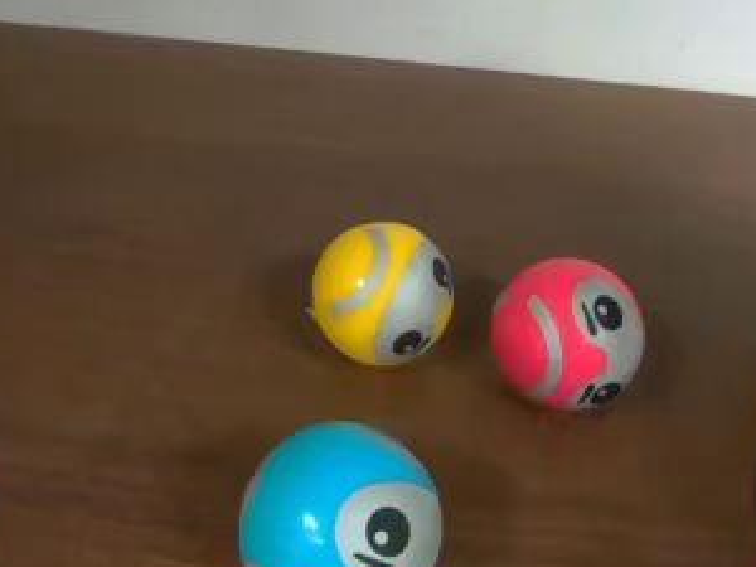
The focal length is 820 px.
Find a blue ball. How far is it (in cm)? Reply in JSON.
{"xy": [338, 505], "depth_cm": 22.1}
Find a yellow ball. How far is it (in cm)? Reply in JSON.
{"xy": [384, 278], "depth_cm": 32.1}
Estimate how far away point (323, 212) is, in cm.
45.4
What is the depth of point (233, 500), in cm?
28.9
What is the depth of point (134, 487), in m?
0.29
